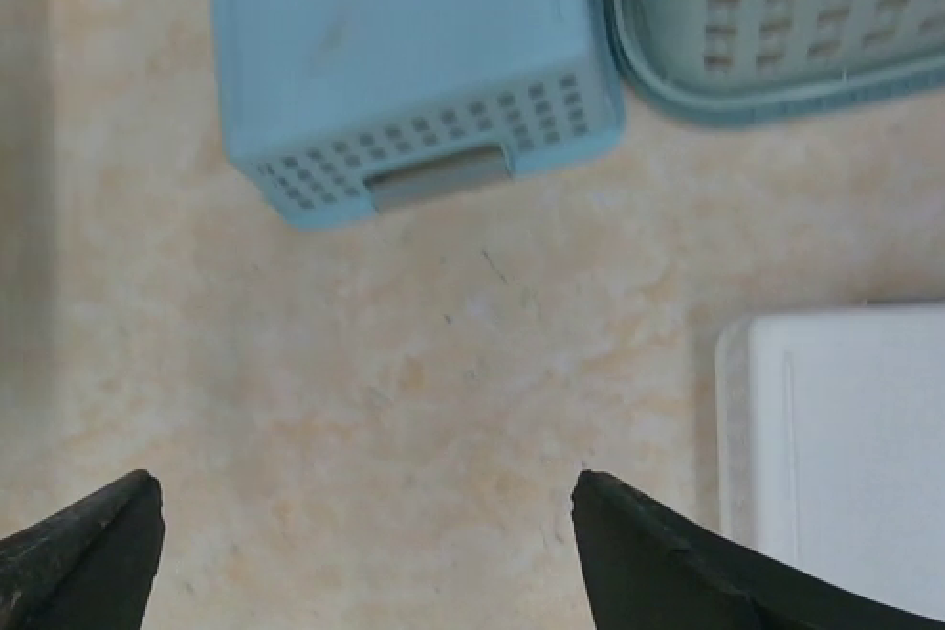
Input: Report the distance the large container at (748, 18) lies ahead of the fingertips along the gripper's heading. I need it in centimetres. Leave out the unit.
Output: 24.7
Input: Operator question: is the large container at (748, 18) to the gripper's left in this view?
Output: no
